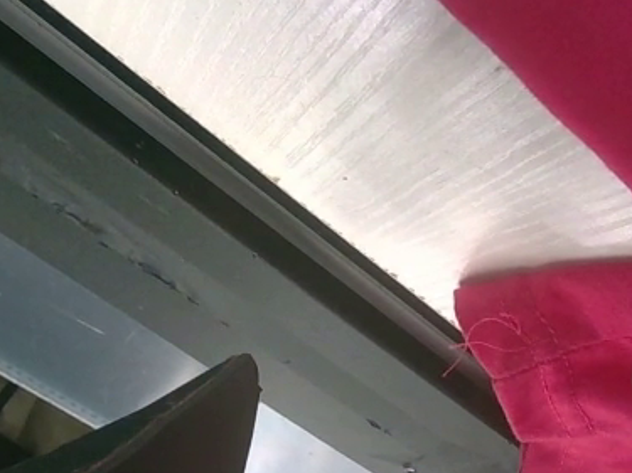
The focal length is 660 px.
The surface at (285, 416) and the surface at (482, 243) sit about 21 cm from each other.
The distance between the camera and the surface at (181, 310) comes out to 28 cm.
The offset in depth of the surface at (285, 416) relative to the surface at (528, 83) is 23 cm.
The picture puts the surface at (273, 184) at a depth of 18 cm.
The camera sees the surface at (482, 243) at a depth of 16 cm.
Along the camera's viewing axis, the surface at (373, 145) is 15 cm out.
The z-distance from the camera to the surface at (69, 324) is 39 cm.
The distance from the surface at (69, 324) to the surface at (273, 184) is 25 cm.
